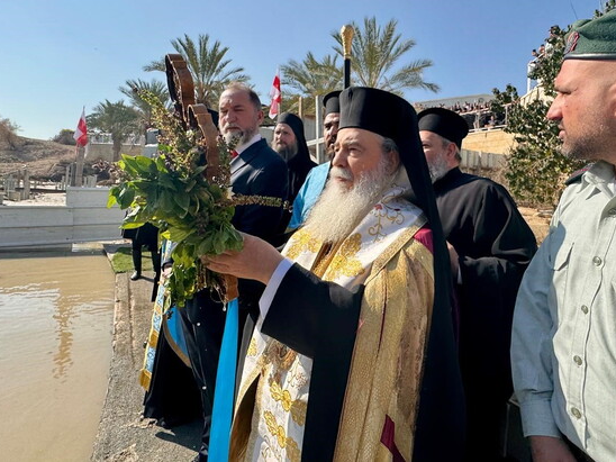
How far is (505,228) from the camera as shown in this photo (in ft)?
7.91

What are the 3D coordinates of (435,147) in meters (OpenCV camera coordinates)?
(0.88, -0.57, 3.00)

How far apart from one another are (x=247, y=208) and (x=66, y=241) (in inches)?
433

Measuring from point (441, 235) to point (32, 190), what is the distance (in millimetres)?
35067

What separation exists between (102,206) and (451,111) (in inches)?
468

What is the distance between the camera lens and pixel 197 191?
1493 mm

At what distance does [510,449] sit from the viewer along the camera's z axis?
196cm

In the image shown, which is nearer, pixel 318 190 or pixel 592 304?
pixel 592 304

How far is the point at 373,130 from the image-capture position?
1.82 meters

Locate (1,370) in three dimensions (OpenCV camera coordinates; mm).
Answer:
(-3016, 1380, 4666)

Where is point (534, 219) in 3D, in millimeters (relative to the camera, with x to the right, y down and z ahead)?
(4791, -238, 9061)

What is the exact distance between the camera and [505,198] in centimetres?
251

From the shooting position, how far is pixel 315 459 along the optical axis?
1464 mm

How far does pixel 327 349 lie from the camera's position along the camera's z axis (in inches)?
57.6

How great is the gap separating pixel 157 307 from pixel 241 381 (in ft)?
5.48

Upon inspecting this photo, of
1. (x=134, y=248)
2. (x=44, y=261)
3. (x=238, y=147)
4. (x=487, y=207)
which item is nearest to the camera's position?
(x=487, y=207)

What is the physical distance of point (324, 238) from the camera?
1822mm

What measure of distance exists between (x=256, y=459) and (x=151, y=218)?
3.32ft

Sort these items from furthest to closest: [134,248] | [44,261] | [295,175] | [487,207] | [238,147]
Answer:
[44,261], [134,248], [295,175], [238,147], [487,207]

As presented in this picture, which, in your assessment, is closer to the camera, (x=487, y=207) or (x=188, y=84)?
(x=188, y=84)

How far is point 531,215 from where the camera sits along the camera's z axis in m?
10.1

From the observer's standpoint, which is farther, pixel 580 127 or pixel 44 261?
pixel 44 261

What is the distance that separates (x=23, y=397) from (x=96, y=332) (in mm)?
1736
